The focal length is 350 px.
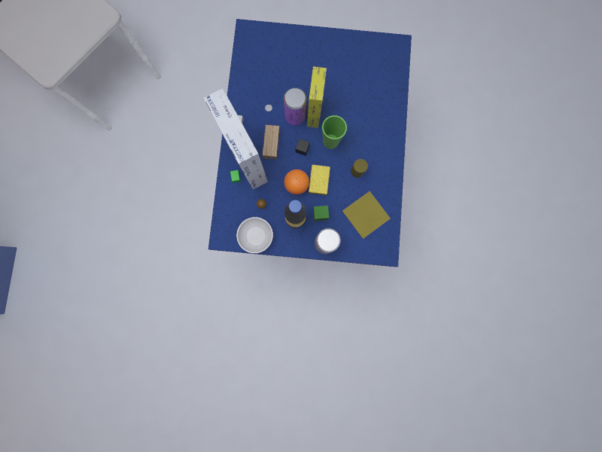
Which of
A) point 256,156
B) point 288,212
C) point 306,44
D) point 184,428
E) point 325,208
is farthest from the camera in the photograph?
point 184,428

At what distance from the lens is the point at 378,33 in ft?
3.806

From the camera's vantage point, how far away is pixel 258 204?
3.475ft

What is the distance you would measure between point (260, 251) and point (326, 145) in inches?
15.24

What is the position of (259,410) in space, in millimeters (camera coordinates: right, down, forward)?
(-203, 898, 1694)

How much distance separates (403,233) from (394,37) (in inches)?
37.56

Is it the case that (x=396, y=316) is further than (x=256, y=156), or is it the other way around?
(x=396, y=316)

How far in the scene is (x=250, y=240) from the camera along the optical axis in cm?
107.0

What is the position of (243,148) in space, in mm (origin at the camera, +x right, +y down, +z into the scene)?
(-136, -182, 824)

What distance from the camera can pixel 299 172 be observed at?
1037mm

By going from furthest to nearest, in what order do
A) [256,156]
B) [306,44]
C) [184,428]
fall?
[184,428], [306,44], [256,156]

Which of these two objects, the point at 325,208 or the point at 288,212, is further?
the point at 325,208

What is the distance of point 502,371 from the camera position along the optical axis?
5.676 feet

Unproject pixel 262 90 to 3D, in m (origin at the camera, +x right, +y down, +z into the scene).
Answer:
(-0.123, -0.438, 1.131)

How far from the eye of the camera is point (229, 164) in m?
1.101

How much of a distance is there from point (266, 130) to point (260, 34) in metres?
0.346

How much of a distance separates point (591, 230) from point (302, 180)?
171.1 centimetres

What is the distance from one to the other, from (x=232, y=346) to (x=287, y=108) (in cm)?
121.6

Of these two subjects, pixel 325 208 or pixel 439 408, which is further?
pixel 439 408

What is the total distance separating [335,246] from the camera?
95.3 cm

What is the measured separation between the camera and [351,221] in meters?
1.080

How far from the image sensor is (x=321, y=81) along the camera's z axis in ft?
3.082

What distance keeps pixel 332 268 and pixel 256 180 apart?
34.97 inches
